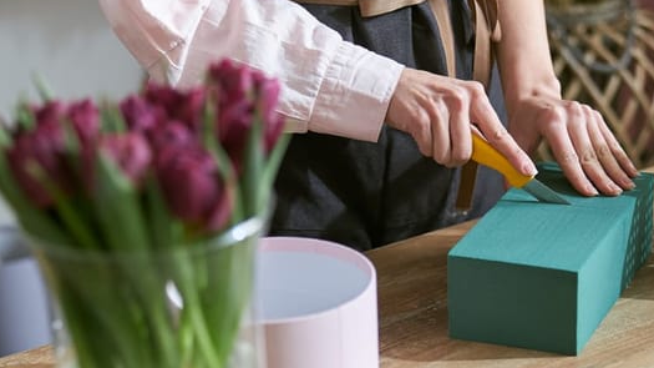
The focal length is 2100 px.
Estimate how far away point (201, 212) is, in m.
1.56
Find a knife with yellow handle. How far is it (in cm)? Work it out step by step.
Location: (513, 172)
Edges: (470, 137), (569, 205)
Size in the image = sqrt((569 - 470)^2 + (205 - 137)^2) = 120 px
Physical size ≈ 12.5 cm
Depth = focal length * physical size / size in the image = 2100 * 12.5 / 120 = 218.8 cm
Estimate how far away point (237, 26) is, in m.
2.26
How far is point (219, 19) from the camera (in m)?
2.28
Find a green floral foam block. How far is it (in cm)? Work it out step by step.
Location: (548, 266)
Edges: (450, 321), (653, 206)
Size in the image = sqrt((653 - 450)^2 + (321 - 206)^2) = 233 px
Physical size ≈ 22.8 cm
Depth = focal length * physical size / size in the image = 2100 * 22.8 / 233 = 205.5 cm
